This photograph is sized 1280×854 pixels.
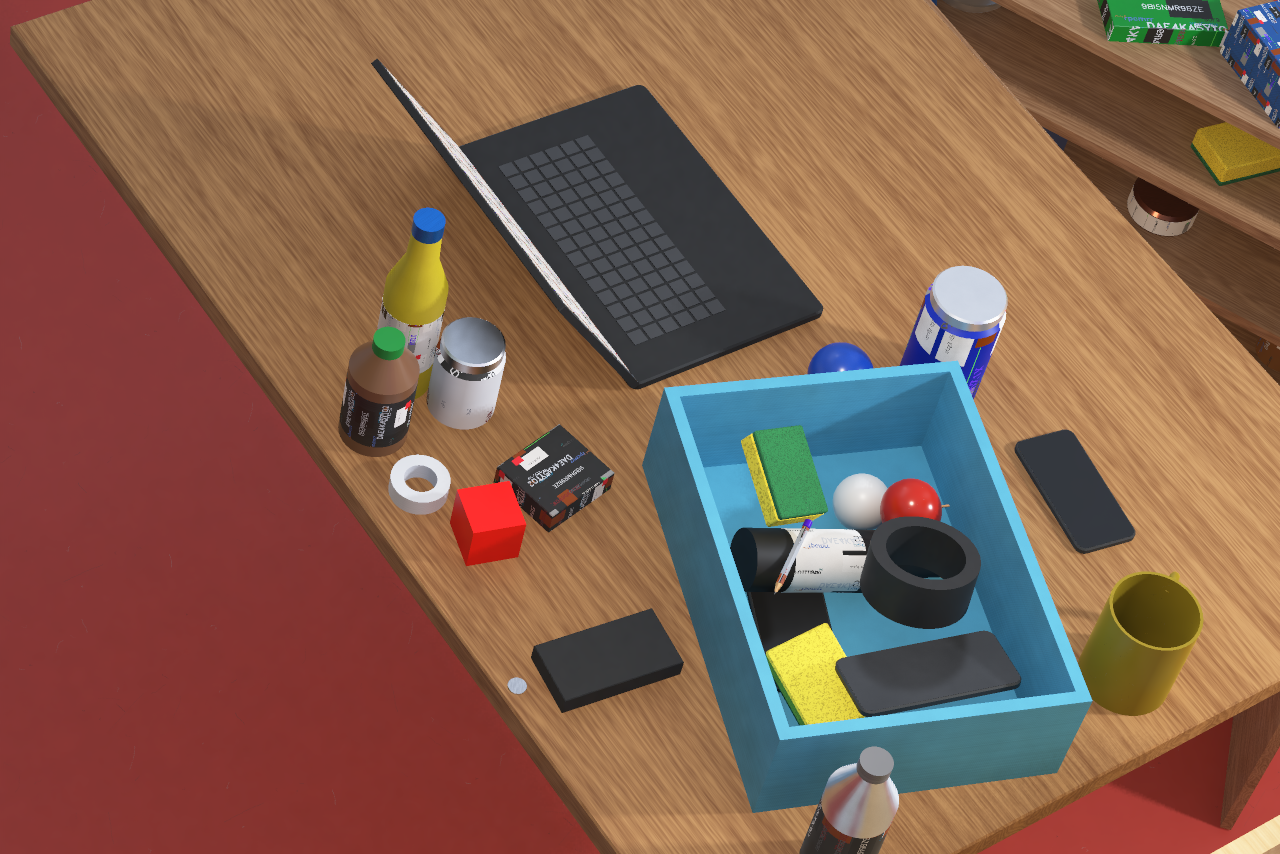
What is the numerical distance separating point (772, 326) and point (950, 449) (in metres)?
0.243

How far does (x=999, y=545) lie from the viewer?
3172 millimetres

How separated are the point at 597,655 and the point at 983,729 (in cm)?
36.0

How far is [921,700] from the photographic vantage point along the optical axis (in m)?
3.039

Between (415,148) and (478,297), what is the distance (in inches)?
8.14

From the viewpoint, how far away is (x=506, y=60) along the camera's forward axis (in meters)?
3.579

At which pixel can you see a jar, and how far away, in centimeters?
(466, 373), 318.8 centimeters

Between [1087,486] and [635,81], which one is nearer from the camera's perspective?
[1087,486]

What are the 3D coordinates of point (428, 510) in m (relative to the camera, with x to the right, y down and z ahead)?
(-0.200, 0.079, 3.178)

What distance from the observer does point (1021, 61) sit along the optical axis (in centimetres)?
404.6

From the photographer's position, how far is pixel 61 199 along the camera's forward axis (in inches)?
173.41

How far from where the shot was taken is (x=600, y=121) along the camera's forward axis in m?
3.530

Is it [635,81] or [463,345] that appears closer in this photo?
[463,345]

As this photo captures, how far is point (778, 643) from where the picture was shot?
3.145 meters

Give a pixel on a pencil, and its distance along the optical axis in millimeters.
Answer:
(792,554), 3118 millimeters

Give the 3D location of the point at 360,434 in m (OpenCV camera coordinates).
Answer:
(-0.266, 0.007, 3.191)

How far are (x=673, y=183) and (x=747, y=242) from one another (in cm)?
10.4

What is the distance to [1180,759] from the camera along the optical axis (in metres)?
4.154

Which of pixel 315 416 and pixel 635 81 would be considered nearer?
pixel 315 416
